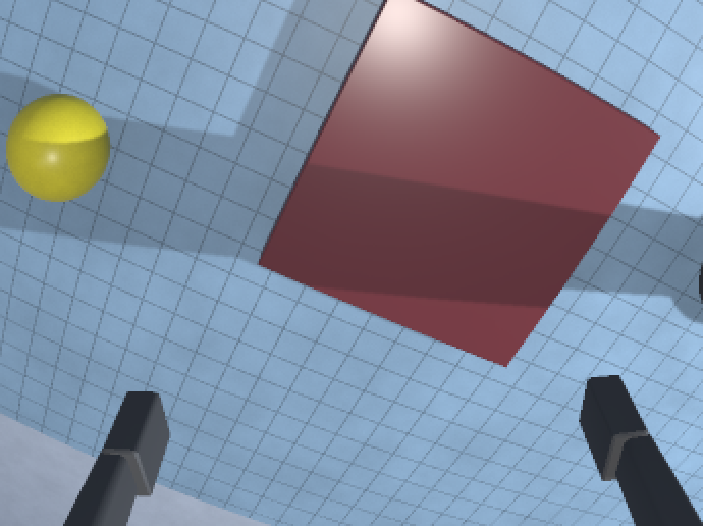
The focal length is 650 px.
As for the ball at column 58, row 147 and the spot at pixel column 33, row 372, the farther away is the spot at pixel column 33, row 372.
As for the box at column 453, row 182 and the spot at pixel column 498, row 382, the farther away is the spot at pixel column 498, row 382.
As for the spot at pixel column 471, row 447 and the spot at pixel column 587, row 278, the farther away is the spot at pixel column 471, row 447.
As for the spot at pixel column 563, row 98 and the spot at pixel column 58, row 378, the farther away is the spot at pixel column 58, row 378.
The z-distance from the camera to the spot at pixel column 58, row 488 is 145.3 centimetres.
